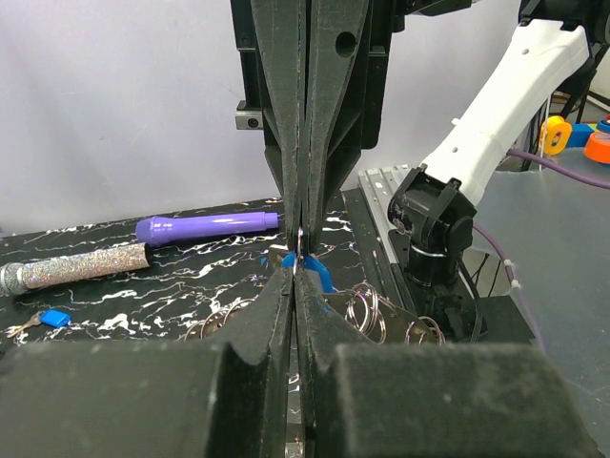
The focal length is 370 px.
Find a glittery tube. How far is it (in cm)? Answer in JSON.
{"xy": [64, 269], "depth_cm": 56.2}
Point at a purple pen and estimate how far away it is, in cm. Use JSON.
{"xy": [155, 231], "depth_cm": 60.3}
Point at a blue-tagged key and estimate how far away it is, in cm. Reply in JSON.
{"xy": [55, 319], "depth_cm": 52.0}
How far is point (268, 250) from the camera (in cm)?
58.3
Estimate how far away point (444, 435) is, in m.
0.029
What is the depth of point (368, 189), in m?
0.689
